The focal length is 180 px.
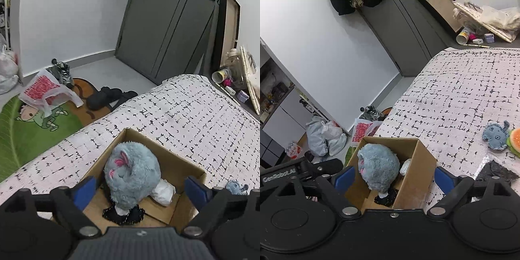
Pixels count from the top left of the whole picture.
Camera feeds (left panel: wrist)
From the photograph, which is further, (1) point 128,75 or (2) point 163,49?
(1) point 128,75

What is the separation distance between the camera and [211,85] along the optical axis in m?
0.71

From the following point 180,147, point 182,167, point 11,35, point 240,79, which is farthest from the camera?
point 11,35

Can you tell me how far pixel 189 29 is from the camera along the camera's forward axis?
107.4 centimetres

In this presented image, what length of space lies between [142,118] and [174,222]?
0.26 metres

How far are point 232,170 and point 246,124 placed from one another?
26.2 centimetres

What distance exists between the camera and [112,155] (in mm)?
271

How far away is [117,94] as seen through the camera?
46.02 inches

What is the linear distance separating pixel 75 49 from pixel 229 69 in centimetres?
111.1

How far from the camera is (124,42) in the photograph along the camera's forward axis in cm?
152.1

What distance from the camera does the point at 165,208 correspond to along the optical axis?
300mm

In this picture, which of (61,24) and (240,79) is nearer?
(240,79)

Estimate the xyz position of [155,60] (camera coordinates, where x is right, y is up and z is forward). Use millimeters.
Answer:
(203, 581, 1389)

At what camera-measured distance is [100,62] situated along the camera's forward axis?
1.52 m

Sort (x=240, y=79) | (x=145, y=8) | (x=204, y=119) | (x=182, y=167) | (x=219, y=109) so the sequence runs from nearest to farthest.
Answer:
(x=182, y=167), (x=204, y=119), (x=219, y=109), (x=240, y=79), (x=145, y=8)

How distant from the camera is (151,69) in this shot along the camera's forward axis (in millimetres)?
1458

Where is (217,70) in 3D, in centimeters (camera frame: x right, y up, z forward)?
(43.1, 30.2, 77.5)

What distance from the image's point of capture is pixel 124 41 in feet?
4.97

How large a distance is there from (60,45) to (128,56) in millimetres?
662

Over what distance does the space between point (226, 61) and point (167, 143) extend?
2.283ft

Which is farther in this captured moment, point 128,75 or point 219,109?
point 128,75

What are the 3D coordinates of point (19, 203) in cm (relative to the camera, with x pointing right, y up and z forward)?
(-6.1, -3.9, 7.7)

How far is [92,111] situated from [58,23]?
67.4 centimetres
